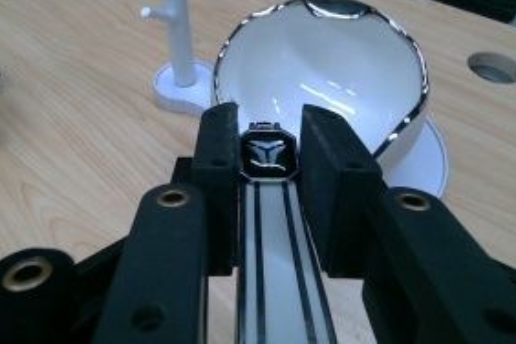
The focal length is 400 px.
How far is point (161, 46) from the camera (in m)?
0.428
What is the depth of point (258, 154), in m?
0.117
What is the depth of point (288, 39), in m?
0.301
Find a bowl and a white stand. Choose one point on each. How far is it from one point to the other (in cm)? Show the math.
Bowl: pixel (317, 52), depth ~ 30.4 cm
White stand: pixel (182, 79), depth ~ 35.5 cm
Difference across the image ~ 11.1 cm
Depth difference = 35.5 - 30.4 = 5.1 cm
Straight-line distance = sqrt(difference across the image**2 + depth difference**2) = sqrt(11.1**2 + 5.1**2) = 12.2 cm
